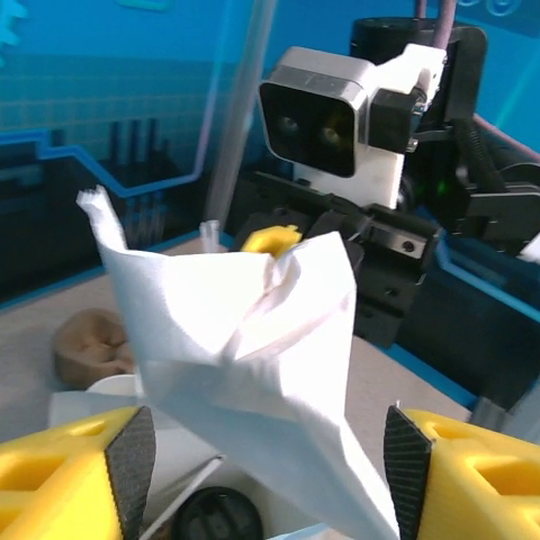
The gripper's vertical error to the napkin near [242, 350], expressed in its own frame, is 2.3 cm down.
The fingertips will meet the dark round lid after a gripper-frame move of 4.7 cm left, 33.2 cm down and 19.6 cm forward.
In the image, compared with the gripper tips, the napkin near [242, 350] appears higher.
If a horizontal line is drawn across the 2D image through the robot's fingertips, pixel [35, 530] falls below it.
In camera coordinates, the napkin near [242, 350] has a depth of 15.5 cm.
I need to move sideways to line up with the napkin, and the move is 1.0 cm left.
